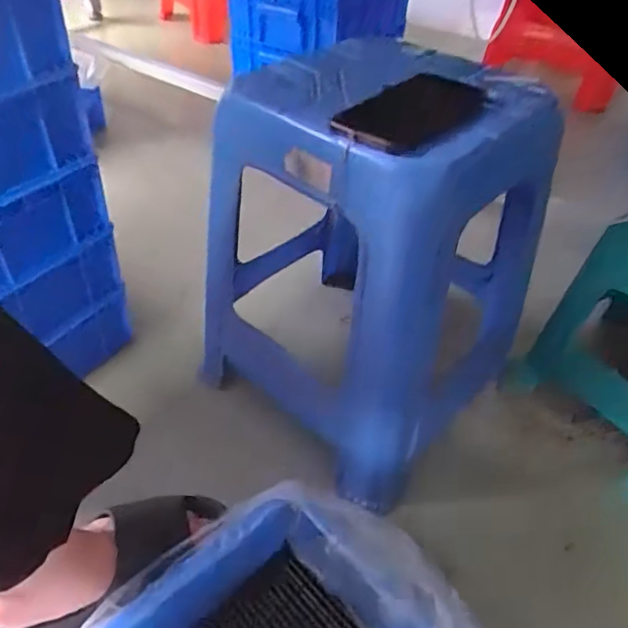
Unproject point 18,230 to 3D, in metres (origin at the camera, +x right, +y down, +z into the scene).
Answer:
(-0.341, -0.097, 0.638)

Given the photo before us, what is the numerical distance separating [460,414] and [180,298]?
2.660 feet

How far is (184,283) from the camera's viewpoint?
133.8 cm

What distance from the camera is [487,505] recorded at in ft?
2.241

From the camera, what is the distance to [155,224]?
4.570 feet

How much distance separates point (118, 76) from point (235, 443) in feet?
3.405

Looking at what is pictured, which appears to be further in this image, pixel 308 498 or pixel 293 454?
pixel 293 454

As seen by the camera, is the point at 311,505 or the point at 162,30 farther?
the point at 162,30

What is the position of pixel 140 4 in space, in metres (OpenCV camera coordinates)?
(-0.668, -1.195, 2.130)

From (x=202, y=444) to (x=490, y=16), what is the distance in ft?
5.057

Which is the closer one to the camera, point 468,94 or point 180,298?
point 468,94

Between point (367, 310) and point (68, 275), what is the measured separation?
0.390 m

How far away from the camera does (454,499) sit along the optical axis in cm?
68.8

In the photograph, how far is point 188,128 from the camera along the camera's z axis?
4.509ft

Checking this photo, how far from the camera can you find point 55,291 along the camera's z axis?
701mm

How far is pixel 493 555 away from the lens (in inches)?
25.80

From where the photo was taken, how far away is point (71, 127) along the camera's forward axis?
621 millimetres

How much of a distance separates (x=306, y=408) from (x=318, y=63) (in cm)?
42.2

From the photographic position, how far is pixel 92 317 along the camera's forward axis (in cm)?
77.9

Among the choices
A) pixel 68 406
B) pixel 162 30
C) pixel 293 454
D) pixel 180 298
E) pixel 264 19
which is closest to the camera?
pixel 68 406

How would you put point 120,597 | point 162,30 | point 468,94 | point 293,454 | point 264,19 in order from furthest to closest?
point 162,30
point 264,19
point 293,454
point 468,94
point 120,597

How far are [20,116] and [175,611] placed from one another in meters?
0.517

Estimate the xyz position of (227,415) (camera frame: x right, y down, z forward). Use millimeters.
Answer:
(-121, 142, 771)
